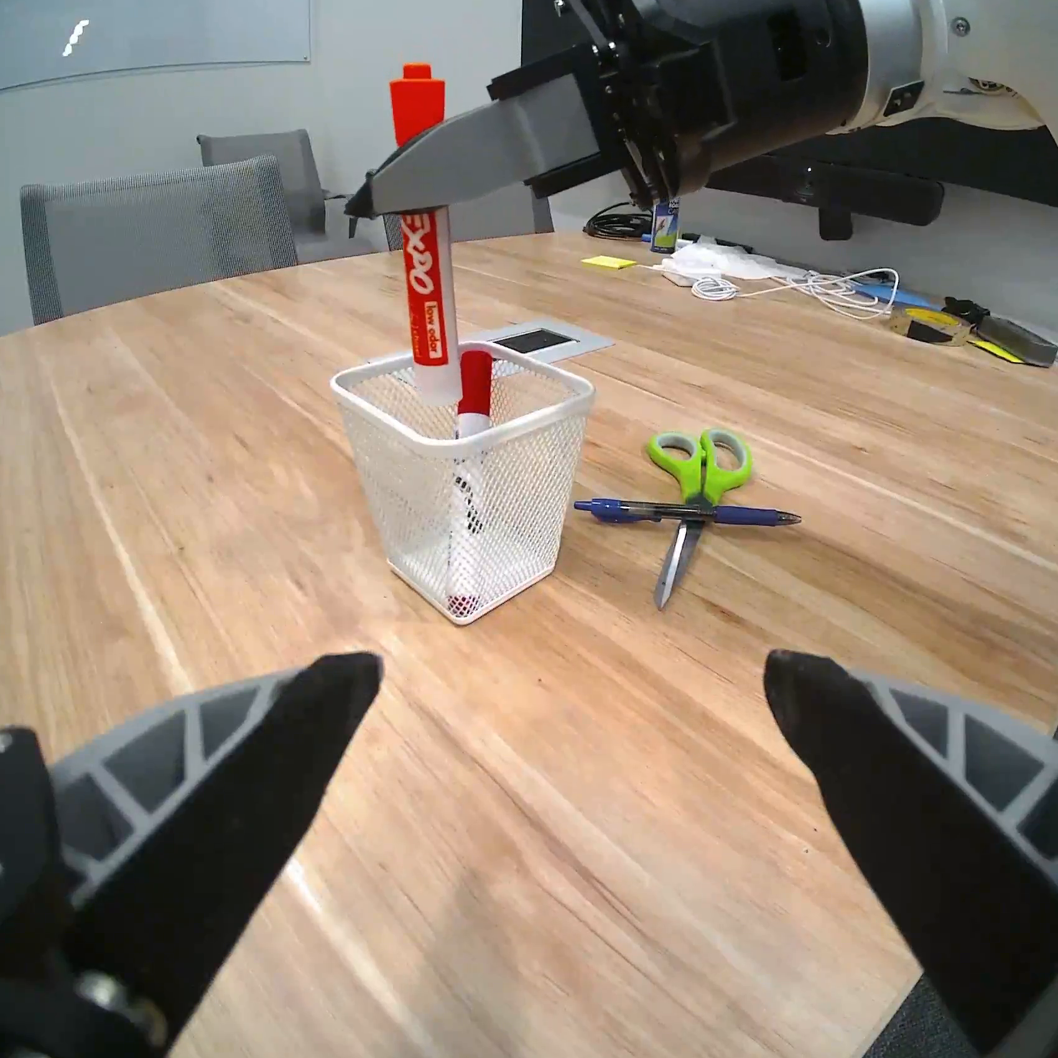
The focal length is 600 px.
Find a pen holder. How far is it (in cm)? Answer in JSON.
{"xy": [468, 511], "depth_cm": 25.4}
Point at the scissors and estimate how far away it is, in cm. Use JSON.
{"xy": [706, 481], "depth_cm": 41.5}
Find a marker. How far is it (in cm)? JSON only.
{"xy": [418, 91], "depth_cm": 18.1}
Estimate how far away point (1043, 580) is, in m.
0.357
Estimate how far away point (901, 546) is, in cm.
38.0
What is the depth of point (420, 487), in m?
0.251
